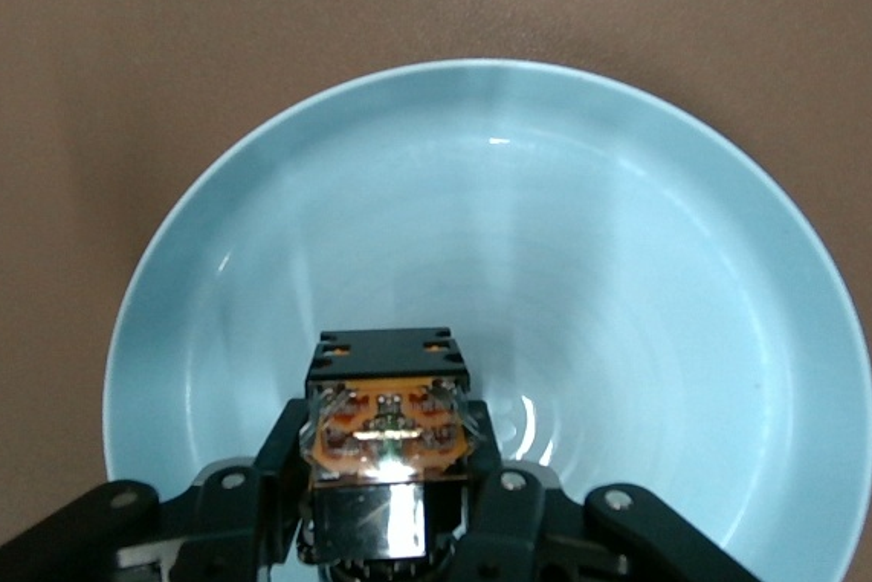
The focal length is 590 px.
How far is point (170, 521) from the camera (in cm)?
11.1
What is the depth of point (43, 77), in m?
0.156
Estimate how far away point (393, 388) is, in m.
0.125
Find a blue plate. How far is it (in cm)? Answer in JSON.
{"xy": [651, 313], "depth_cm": 15.3}
